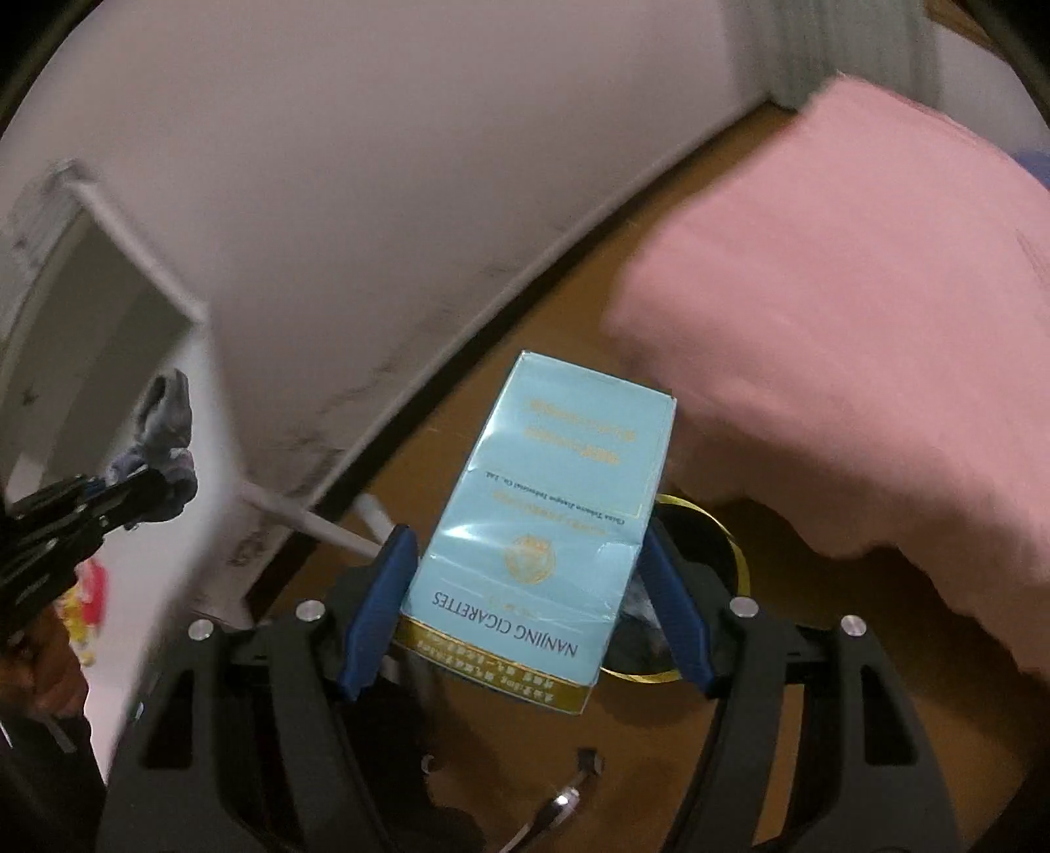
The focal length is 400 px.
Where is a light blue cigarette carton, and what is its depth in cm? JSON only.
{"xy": [545, 512], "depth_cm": 10.0}
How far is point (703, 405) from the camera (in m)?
0.426
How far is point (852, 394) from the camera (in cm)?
30.8
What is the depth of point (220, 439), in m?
0.243
